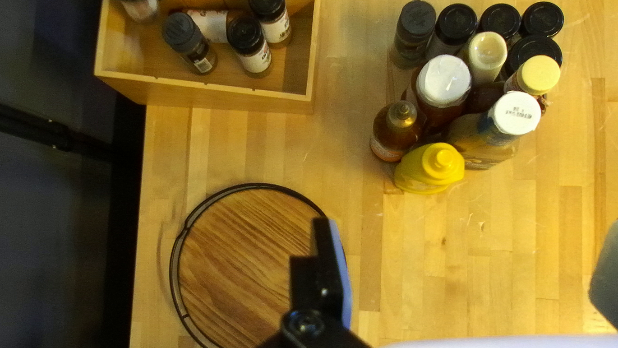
Question: From this vantage point, how far off is the point at x=159, y=214?
a) 341 mm b) 684 mm c) 170 mm
Answer: b)

Question: The point at x=212, y=129 nearer to the lens than the point at x=424, y=20?
a) Yes b) No
Answer: b)

Question: What's the camera depth reading for the point at x=328, y=108?
a) 209 mm b) 1248 mm c) 688 mm d) 380 mm
Answer: c)

Question: please estimate depth for the point at x=403, y=325
a) 639 mm b) 901 mm c) 1790 mm d) 1270 mm
Answer: a)

Question: Could you work out the distance between the point at x=424, y=20 and the point at x=329, y=81?
a) 164 mm b) 304 mm
Answer: a)

